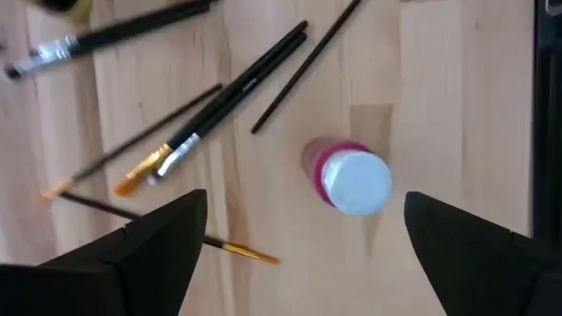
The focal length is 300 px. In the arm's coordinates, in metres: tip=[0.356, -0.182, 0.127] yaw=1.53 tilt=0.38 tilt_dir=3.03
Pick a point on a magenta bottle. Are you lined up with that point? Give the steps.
Magenta bottle: pixel (347, 177)
Where the gripper would land: (290, 187)
Gap right in the picture ≈ 0.019 m
Gap up in the picture ≈ 0.011 m
Picture right, in the arm's axes = (cos(yaw), sin(yaw)) = (cos(1.53), sin(1.53)) = (0.041, 0.999)
Picture up, in the arm's axes = (-sin(yaw), cos(yaw)) = (-0.999, 0.041)
Move = gap right × picture right + gap up × picture up = 0.019 × (0.041, 0.999) + 0.011 × (-0.999, 0.041) = (-0.010, 0.019) m
Goal = tip + move = (0.356, -0.182) + (-0.010, 0.019) = (0.346, -0.163) m
Length of the move = √((-0.010)² + 0.019²) = 0.021 m
Lined up (within 0.02 m)? 0.021 ≥ 0.02, so no
